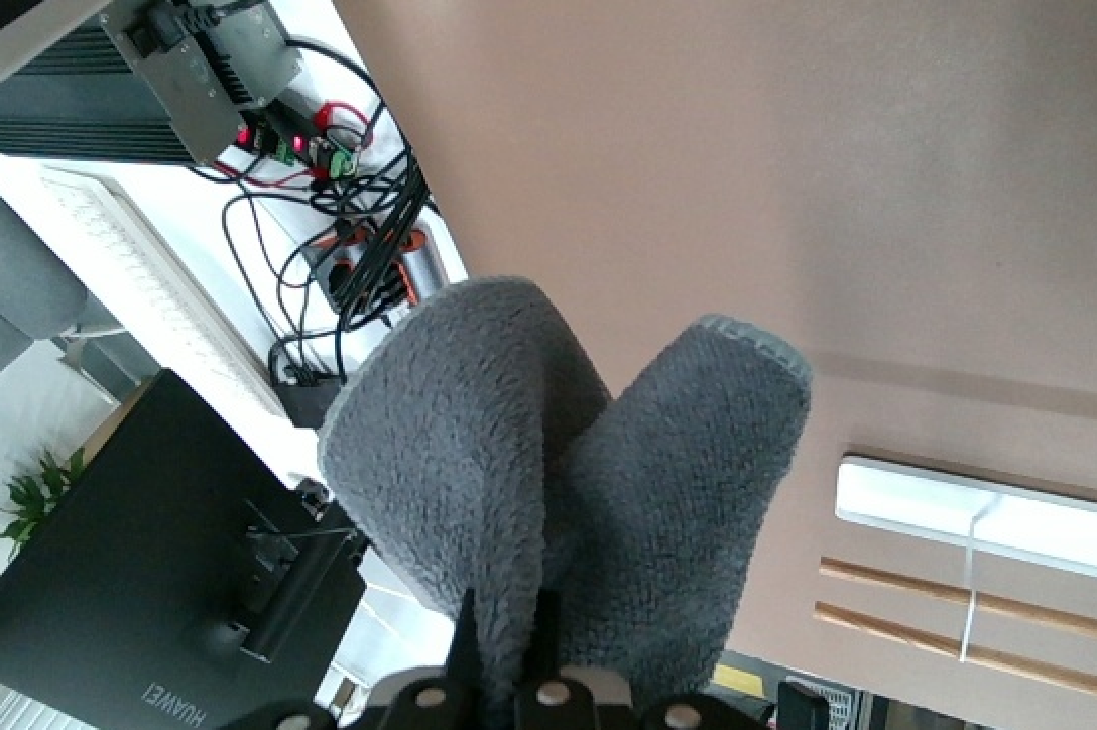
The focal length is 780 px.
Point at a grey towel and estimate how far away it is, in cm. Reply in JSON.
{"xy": [476, 448], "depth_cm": 15.5}
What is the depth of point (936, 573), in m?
0.680
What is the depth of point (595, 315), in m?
0.613
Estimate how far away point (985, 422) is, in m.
0.529
